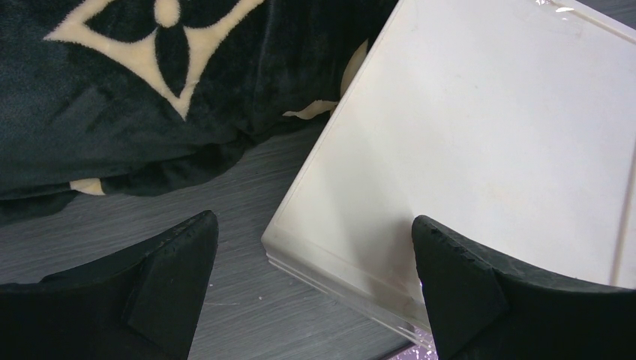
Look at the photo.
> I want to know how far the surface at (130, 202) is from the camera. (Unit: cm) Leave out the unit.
36.6
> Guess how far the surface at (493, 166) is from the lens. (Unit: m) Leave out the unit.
0.168
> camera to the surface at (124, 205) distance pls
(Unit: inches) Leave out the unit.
14.3
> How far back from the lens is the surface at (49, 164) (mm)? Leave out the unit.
278
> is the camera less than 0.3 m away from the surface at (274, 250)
yes
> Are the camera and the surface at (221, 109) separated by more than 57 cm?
no
